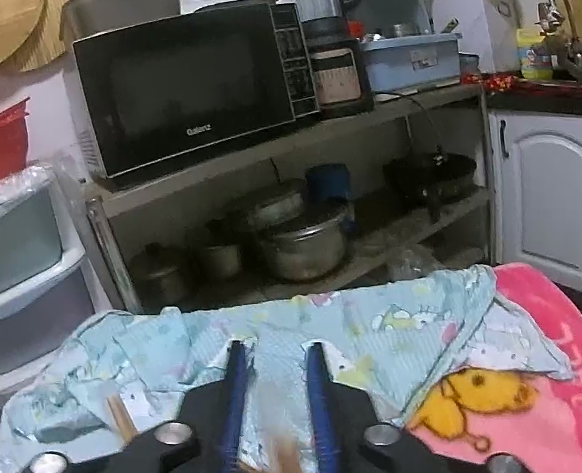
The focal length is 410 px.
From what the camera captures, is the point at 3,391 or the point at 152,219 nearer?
the point at 3,391

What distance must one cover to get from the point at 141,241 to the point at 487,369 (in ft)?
3.040

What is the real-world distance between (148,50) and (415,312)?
2.018ft

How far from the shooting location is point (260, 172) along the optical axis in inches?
48.36

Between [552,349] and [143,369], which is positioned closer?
[552,349]

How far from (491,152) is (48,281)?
52.11 inches

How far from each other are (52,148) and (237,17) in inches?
22.49

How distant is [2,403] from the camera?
660mm

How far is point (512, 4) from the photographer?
54.24 inches

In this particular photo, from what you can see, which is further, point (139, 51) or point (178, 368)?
point (139, 51)

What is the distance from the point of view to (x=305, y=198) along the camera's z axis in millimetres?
1052

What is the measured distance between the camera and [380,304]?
0.568 meters

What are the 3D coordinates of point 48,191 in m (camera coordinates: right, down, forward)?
(-0.443, -0.087, 0.649)

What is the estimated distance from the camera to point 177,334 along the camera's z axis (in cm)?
53.1

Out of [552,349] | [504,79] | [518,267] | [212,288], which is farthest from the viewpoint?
[504,79]

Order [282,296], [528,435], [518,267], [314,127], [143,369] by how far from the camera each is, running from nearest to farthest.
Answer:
1. [528,435]
2. [143,369]
3. [518,267]
4. [314,127]
5. [282,296]

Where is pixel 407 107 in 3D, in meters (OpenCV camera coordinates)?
(0.302, -0.335, 0.987)

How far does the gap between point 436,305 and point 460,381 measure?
0.144 meters

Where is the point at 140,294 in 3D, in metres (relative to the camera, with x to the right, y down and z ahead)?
(-0.378, 0.143, 0.970)

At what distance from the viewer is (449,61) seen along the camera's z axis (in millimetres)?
1140

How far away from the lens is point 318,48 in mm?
869

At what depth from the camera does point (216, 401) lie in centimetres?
9.2

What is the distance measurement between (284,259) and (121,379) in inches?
20.80
